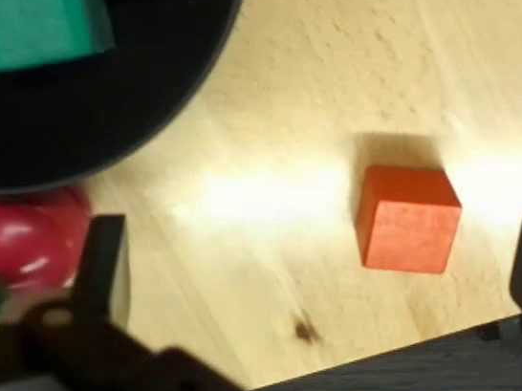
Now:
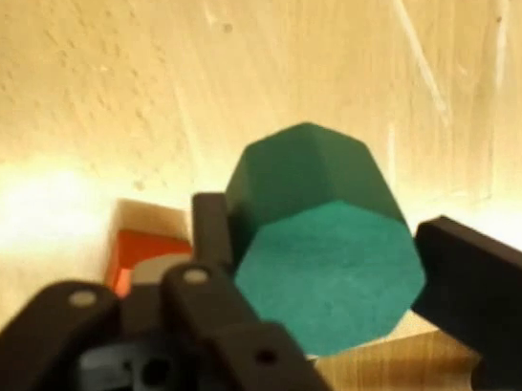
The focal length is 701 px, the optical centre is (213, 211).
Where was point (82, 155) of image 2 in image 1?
[322, 89]
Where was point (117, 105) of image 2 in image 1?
[354, 30]
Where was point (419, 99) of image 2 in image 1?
out of view
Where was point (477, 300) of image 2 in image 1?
on the gripper
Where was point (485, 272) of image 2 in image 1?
on the gripper
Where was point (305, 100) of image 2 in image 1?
out of view
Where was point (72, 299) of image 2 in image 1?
on the gripper
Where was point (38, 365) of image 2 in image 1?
on the gripper
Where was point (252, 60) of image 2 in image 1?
out of view
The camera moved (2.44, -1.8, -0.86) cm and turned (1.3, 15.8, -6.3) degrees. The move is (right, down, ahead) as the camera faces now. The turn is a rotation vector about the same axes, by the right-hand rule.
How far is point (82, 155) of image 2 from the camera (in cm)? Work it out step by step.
Match in image 1: (322, 89)
Lens distortion: small
With the camera's turn undone = (322, 89) rotated by (-1.3, -15.8, 6.3) degrees = (140, 108)
Shift in x = 140 - 82 = 58 px
Pixels from centre = 140 - 213 = -73 px
Depth = (focal length · move right - pixels from centre · move ahead) / shift = (701 · 2.44 - (-73) · (-0.86)) / 58 = (1710.44 - 62.78) / 58 = 1647.66 / 58 = 28.4 cm
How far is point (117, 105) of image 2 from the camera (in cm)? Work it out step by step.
Match in image 1: (354, 30)
Lens distortion: small
With the camera's turn undone = (354, 30) rotated by (-1.3, -15.8, 6.3) degrees = (176, 56)
Shift in x = 176 - 117 = 59 px
Pixels from centre = 176 - 213 = -37 px
Depth = (focal length · move right - pixels from centre · move ahead) / shift = (701 · 2.44 - (-37) · (-0.86)) / 59 = (1710.44 - 31.82) / 59 = 1678.62 / 59 = 28.5 cm
